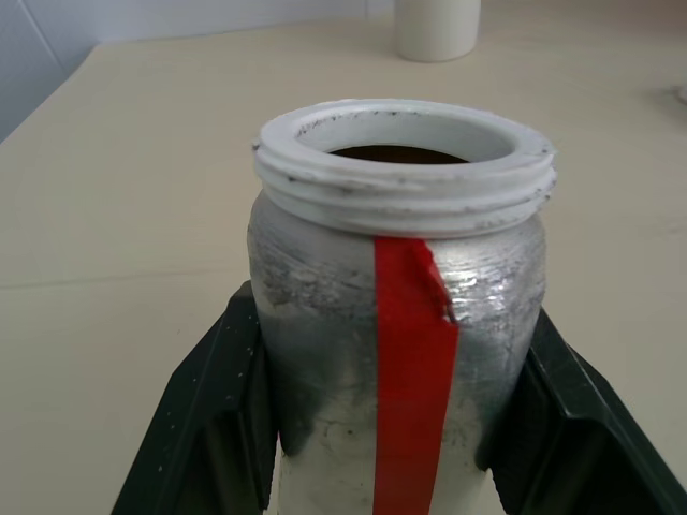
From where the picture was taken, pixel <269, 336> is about 64 millimetres away.
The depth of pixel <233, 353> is 64 millimetres.
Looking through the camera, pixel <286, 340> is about 61 millimetres away.
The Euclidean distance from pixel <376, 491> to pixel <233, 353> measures 32 millimetres.
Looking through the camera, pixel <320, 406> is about 62 millimetres away.
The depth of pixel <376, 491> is 67 millimetres.
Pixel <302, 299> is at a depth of 57 millimetres.
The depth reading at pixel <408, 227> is 52 millimetres.
